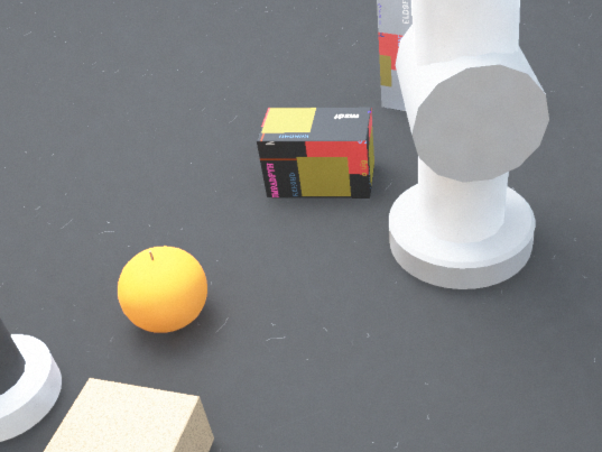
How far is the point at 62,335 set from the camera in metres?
0.66

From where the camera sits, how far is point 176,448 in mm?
490

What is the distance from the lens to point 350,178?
752 millimetres

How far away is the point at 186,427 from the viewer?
502 mm

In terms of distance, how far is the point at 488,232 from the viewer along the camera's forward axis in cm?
64.1

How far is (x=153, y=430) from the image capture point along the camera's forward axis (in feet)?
1.64

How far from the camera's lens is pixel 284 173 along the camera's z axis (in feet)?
2.50

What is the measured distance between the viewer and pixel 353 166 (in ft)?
2.43

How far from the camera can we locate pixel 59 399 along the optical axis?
60.5cm

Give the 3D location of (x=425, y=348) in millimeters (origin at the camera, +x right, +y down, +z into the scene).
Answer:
(108, 106, 598)

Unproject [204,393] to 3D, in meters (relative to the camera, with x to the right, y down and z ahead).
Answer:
(-0.081, 0.141, 0.591)

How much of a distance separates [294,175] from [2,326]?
33.2 centimetres

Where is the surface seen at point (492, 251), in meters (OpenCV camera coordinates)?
(0.176, 0.024, 0.629)
